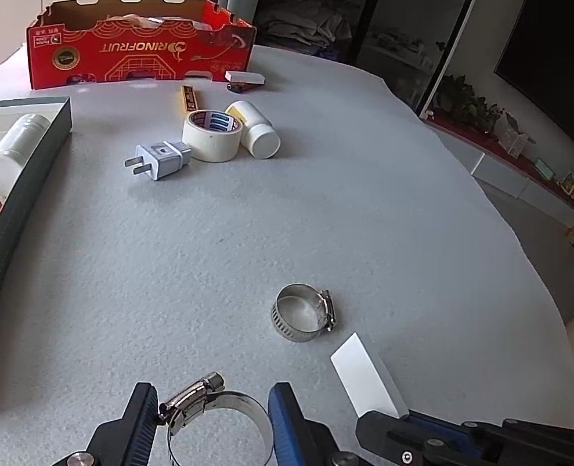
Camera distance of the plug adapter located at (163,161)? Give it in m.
0.263 meters

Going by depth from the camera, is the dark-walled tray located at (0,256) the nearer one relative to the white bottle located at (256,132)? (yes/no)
yes

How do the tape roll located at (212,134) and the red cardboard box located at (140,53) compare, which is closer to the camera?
the tape roll

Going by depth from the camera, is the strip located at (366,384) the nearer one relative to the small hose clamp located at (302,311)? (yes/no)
yes

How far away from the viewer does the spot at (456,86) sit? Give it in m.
1.760 meters

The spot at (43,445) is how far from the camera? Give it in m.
0.113 meters

